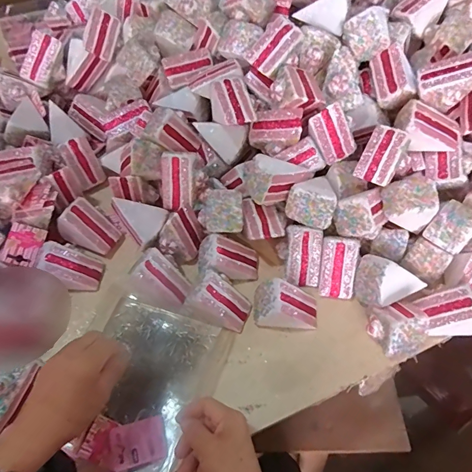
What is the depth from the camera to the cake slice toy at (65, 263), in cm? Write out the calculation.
Edges: (38, 253), (100, 282)
Physical size across the line of sight ≈ 10.2 cm
Size in the image = √((100 - 38)² + (282 - 253)²) = 68 px
Focal length ≈ 370 px
Distance = focal length · physical size / size in the image = 370 · 10.2 / 68 = 55.5 cm
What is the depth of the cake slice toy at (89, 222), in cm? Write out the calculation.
Edges: (65, 209), (110, 251)
Physical size across the line of sight ≈ 9.6 cm
Size in the image = √((110 - 65)² + (251 - 209)²) = 62 px
Distance = focal length · physical size / size in the image = 370 · 9.6 / 62 = 57.3 cm
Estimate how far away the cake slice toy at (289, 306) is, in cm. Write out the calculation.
Edges: (253, 303), (316, 303)
Physical size across the line of sight ≈ 8.8 cm
Size in the image = 316 - 253 = 63 px
Distance = focal length · physical size / size in the image = 370 · 8.8 / 63 = 51.7 cm
